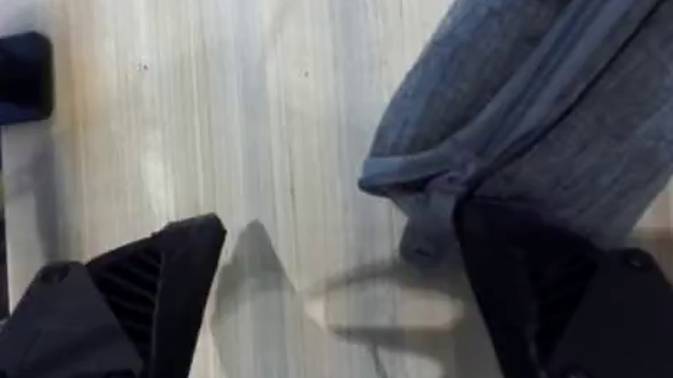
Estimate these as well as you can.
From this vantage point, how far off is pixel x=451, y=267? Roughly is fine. about 0.20 meters
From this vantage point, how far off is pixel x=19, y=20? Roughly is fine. about 0.29 meters
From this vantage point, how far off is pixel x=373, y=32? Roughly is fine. about 0.21 meters
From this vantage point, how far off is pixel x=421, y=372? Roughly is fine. about 0.21 meters
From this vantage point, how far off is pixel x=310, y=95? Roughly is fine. about 0.22 meters
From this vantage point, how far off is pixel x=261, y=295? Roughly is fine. about 0.23 meters
